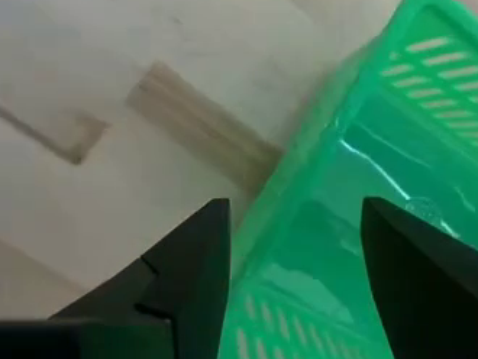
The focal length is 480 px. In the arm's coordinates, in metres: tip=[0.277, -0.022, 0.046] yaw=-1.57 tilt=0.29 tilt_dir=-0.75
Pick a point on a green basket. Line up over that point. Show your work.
Green basket: pixel (445, 131)
Spot straight below the gripper: (254, 171)
Offset right in the picture ≈ 0.075 m
Offset up in the picture ≈ 0.014 m
Picture right, in the arm's axes = (cos(yaw), sin(yaw)) = (cos(-1.57), sin(-1.57)) = (0.001, -1.000)
Picture up, in the arm's axes = (-sin(yaw), cos(yaw)) = (1.000, 0.001)
Move = offset right × picture right + offset up × picture up = 0.075 × (0.001, -1.000) + 0.014 × (1.000, 0.001) = (0.014, -0.075) m
Target = tip + move = (0.277, -0.022) + (0.014, -0.075) = (0.291, -0.097) m
Distance to move = √(0.014² + (-0.075)²) = 0.076 m
Lined up before the move (within 0.02 m)? 0.076 ≥ 0.02, so no
